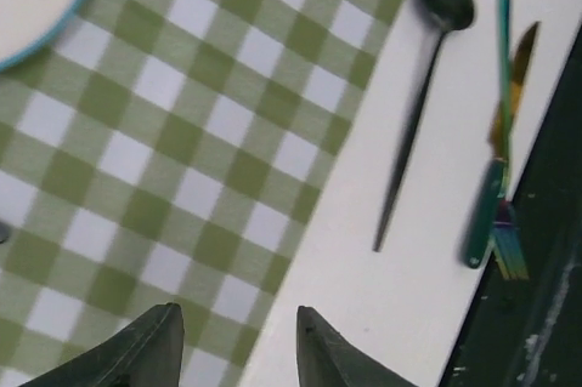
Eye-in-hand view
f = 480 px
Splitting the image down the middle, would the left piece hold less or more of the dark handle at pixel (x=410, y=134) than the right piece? Less.
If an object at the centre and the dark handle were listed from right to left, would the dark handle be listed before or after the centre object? Before.
